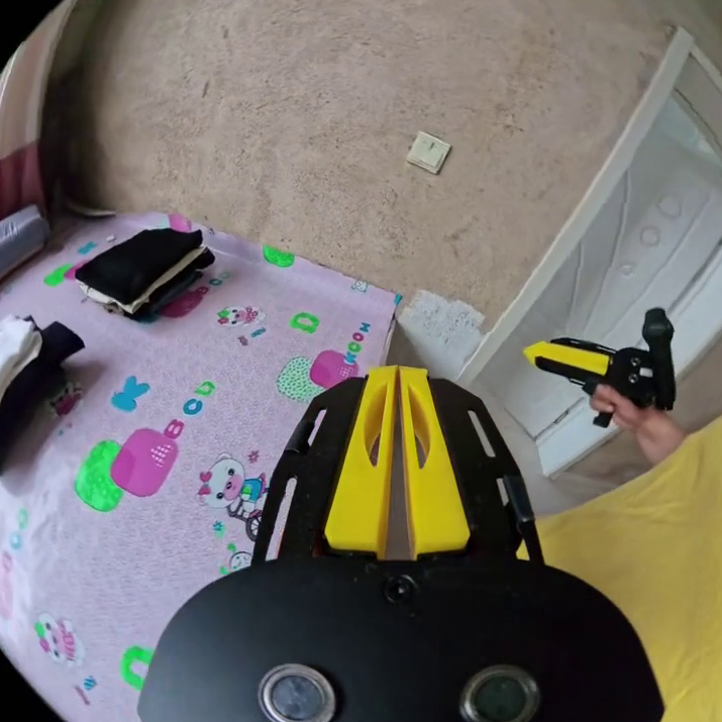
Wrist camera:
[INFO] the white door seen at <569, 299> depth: 153.0 cm
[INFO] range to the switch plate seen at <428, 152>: 79.6 cm
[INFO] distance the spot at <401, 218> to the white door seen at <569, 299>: 134.6 cm
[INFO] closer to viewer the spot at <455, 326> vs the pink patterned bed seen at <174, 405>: The pink patterned bed seen at <174, 405>
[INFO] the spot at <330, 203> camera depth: 99.0 cm
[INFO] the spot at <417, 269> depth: 108.1 cm
